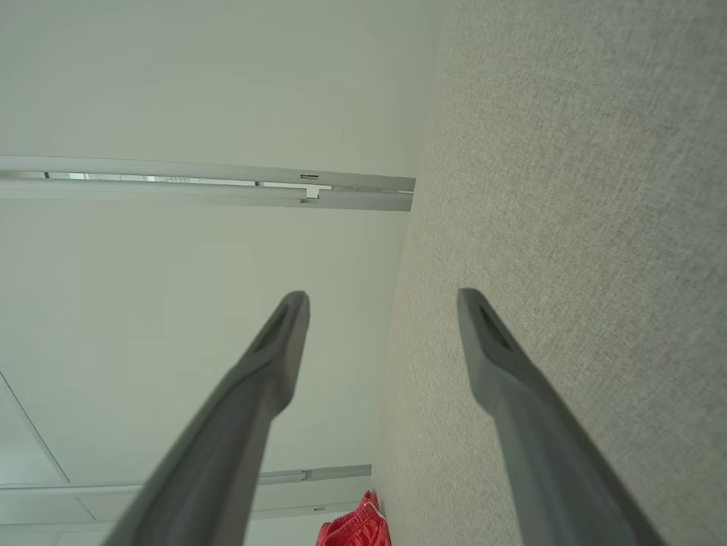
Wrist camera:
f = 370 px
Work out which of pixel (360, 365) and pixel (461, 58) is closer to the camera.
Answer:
pixel (461, 58)
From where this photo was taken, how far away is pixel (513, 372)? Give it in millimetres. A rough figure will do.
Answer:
77
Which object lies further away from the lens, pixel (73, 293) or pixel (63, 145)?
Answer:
pixel (73, 293)
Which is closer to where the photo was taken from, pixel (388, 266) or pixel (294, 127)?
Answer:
pixel (294, 127)
